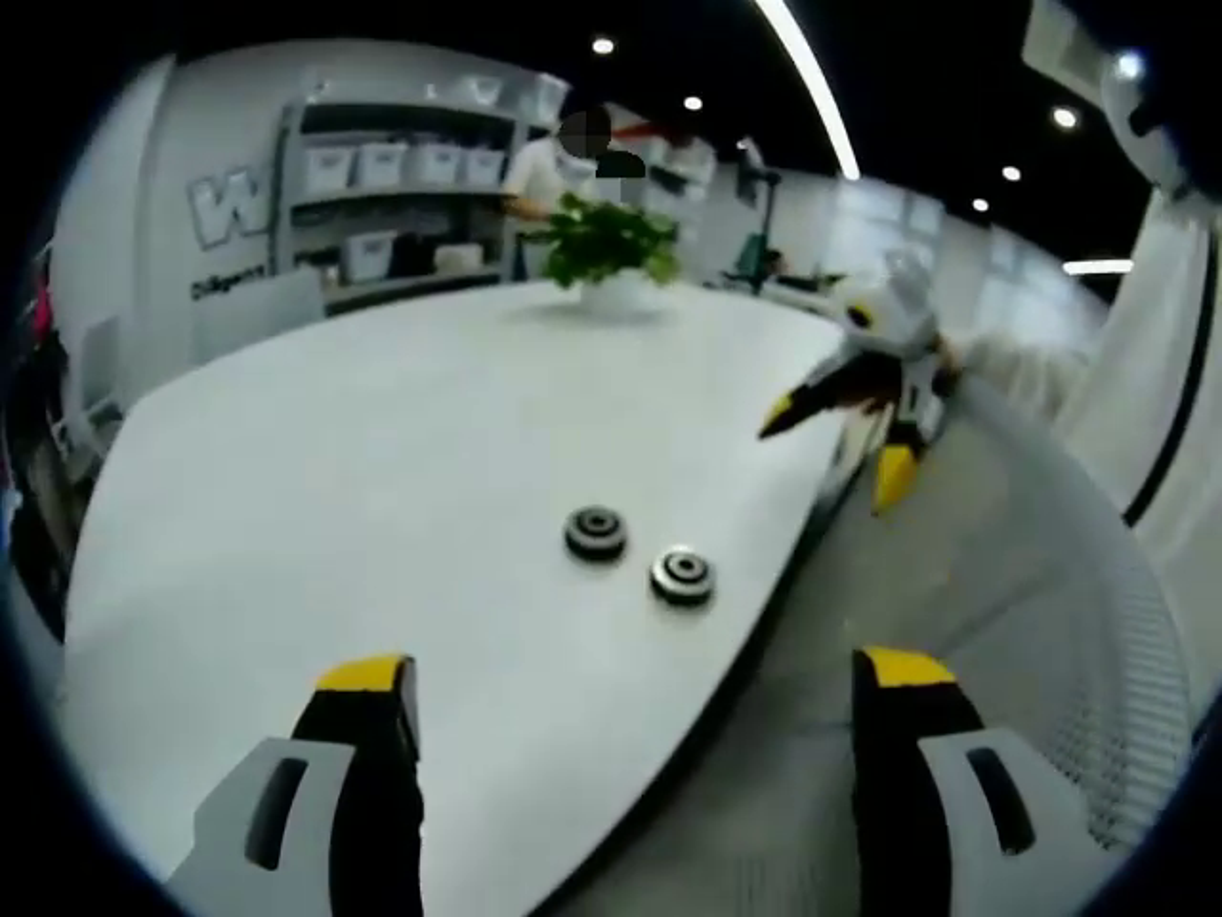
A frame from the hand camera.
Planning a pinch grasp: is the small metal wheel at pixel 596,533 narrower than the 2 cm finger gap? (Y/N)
N

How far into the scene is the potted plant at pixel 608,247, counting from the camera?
The camera is 80.1 cm from the potted plant at pixel 608,247.

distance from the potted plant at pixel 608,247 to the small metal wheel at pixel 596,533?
Roughly 75.4 cm.

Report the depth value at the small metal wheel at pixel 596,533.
The small metal wheel at pixel 596,533 sits about 26.9 cm away.

